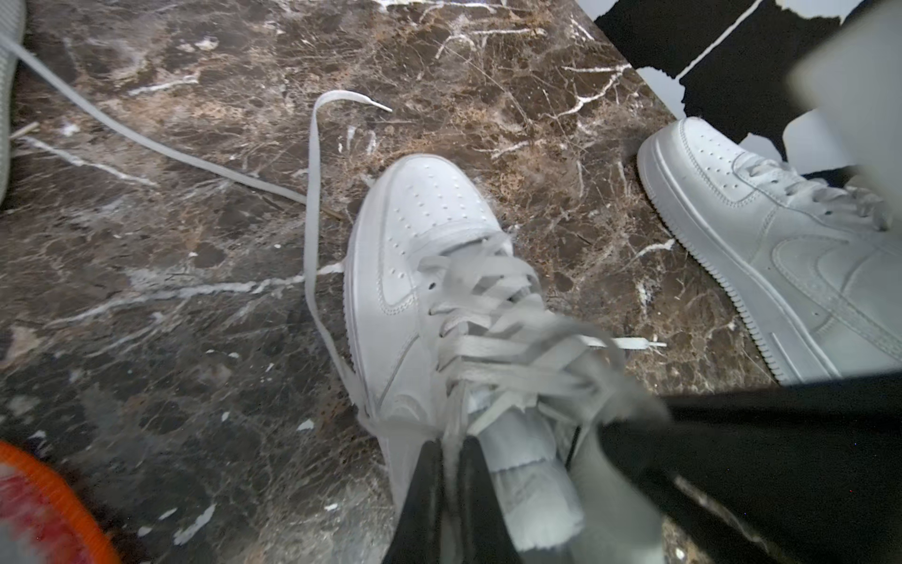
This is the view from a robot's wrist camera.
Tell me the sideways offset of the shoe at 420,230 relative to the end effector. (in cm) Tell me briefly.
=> Best guess: 1.2 cm left.
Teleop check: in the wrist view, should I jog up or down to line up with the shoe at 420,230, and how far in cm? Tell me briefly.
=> I'd say 3.2 cm up.
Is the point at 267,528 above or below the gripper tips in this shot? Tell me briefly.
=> In the shot, the point at 267,528 is below the gripper tips.
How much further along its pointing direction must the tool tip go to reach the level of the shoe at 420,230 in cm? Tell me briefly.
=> 9.7 cm or so.
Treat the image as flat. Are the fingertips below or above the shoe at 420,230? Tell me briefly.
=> The fingertips appear below the shoe at 420,230 in the image.
